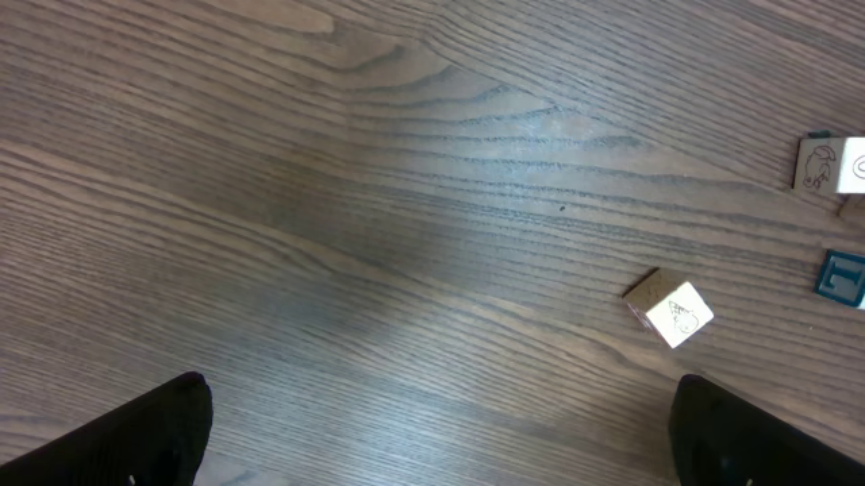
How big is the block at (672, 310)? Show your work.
Real span ≈ 4.0 cm
Opposite edges: (645, 278), (692, 333)
Span in pixels = √((692 - 645)² + (333 - 278)²) = 72 px
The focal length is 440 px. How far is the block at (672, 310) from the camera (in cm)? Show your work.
Depth = focal length × real span / span in pixels = 440 × 4.0 / 72 = 24.4 cm
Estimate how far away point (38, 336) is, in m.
0.26
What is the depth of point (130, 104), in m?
0.24
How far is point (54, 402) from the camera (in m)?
0.27
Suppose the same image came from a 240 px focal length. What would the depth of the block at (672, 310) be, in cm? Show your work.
Depth = focal length × real span / span in pixels = 240 × 4.0 / 72 = 13.3 cm
